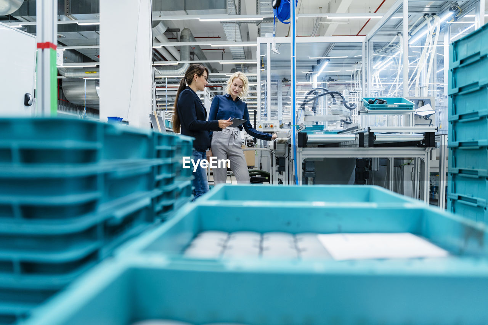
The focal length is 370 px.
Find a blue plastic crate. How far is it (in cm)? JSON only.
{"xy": [306, 194], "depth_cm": 102.4}
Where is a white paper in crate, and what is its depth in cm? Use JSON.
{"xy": [378, 246], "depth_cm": 71.9}
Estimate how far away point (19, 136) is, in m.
0.535
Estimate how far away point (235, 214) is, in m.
0.814
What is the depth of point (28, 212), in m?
0.546
